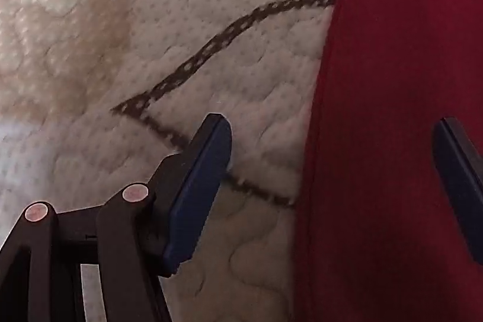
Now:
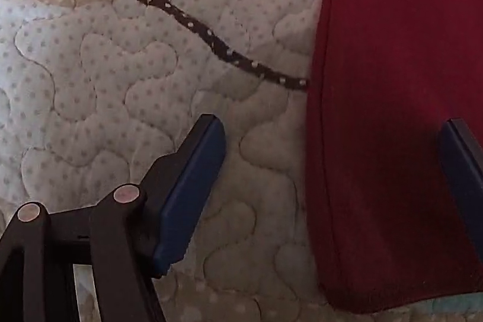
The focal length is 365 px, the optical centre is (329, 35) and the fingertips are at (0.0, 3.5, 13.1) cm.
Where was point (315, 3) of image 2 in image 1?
[303, 109]
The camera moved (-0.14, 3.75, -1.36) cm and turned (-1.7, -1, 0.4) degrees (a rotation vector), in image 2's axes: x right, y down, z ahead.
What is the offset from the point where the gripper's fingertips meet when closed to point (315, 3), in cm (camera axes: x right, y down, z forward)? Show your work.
In image 1: (303, 109)
Lens distortion: small
Without the rotation = (303, 109) rotated by (1.7, 1, -0.4) degrees = (310, 98)
Disparity in y = 98 - 3 = 95 px
Pixels from centre = 98 - 35 = 63 px
Depth = (focal length × move down - pixels from centre × move ahead) / disparity = (365 × 3.75 - 63 × (-1.36)) / 95 = (1368.75 - (-85.68)) / 95 = 1454.43 / 95 = 15.3 cm
Right of the camera = (x - centre x) × depth / focal length = (315 - 329) × 15.3 / 365 = -0.6 cm
Down from the camera = (y - centre y) × depth / focal length = (3 - 35) × 15.3 / 365 = -1.3 cm
Offset = (right, down, depth) - fingertips = (-0.6, -1.3, 15.3) - (0.0, 3.5, 13.1) = (-0.6, -4.8, 2.2) cm
Would closing now pinch that exact spot? no
